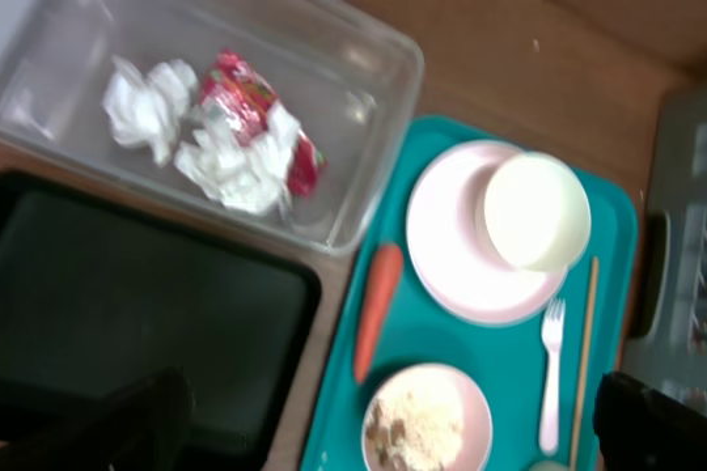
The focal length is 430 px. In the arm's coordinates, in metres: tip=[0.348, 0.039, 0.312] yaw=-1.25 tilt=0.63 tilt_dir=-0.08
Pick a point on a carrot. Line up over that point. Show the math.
Carrot: pixel (388, 261)
Going straight down, the gripper lands at: (298, 310)
Offset right in the image: about 0.079 m
Offset up in the image: about 0.047 m
Image right, in the arm's axes = (cos(yaw), sin(yaw)) = (cos(-1.25), sin(-1.25)) = (0.315, -0.949)
Image up, in the arm's axes = (-sin(yaw), cos(yaw)) = (0.949, 0.315)
Move = offset right * image right + offset up * image up = 0.079 * (0.315, -0.949) + 0.047 * (0.949, 0.315) = (0.069, -0.060) m
Target = tip + move = (0.348, 0.039) + (0.069, -0.060) = (0.417, -0.021) m
Distance to move = sqrt(0.069^2 + (-0.060)^2) = 0.091 m
Lined up before the move (within 0.02 m)? 0.091 >= 0.02, so no
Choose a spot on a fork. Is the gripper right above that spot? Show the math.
Fork: pixel (554, 315)
Going straight down, the gripper lands at: (298, 310)
Offset right in the image: about 0.269 m
Offset up in the image: about -0.007 m
Image right, in the arm's axes = (cos(yaw), sin(yaw)) = (cos(-1.25), sin(-1.25)) = (0.315, -0.949)
Image up, in the arm's axes = (-sin(yaw), cos(yaw)) = (0.949, 0.315)
Move = offset right * image right + offset up * image up = 0.269 * (0.315, -0.949) + (-0.007) * (0.949, 0.315) = (0.078, -0.257) m
Target = tip + move = (0.348, 0.039) + (0.078, -0.257) = (0.426, -0.218) m
Distance to move = sqrt(0.078^2 + (-0.257)^2) = 0.269 m
Lined up (within 0.02 m)? 0.269 >= 0.02, so no
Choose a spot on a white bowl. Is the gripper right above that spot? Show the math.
White bowl: pixel (478, 446)
Going straight down, the gripper lands at: (298, 310)
Offset right in the image: about 0.164 m
Offset up in the image: about -0.124 m
Image right, in the arm's axes = (cos(yaw), sin(yaw)) = (cos(-1.25), sin(-1.25)) = (0.315, -0.949)
Image up, in the arm's axes = (-sin(yaw), cos(yaw)) = (0.949, 0.315)
Move = offset right * image right + offset up * image up = 0.164 * (0.315, -0.949) + (-0.124) * (0.949, 0.315) = (-0.066, -0.195) m
Target = tip + move = (0.348, 0.039) + (-0.066, -0.195) = (0.282, -0.156) m
Distance to move = sqrt((-0.066)^2 + (-0.195)^2) = 0.206 m
Lined up (within 0.02 m)? 0.206 >= 0.02, so no
